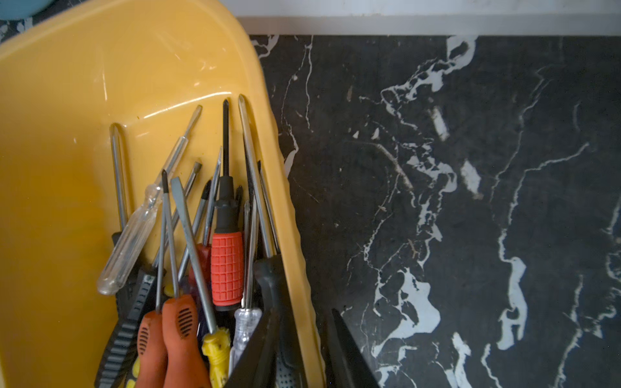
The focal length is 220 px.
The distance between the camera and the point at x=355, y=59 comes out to 13.7 centimetres.
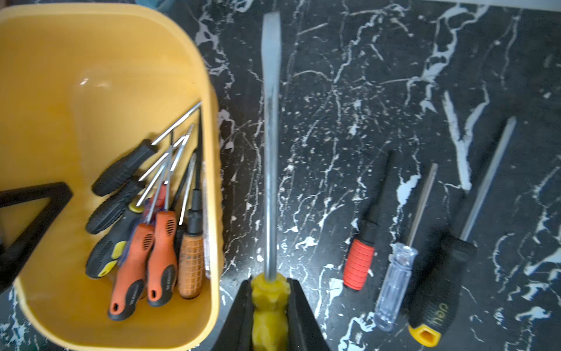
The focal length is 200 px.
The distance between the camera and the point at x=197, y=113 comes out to 19.5 centimetres.
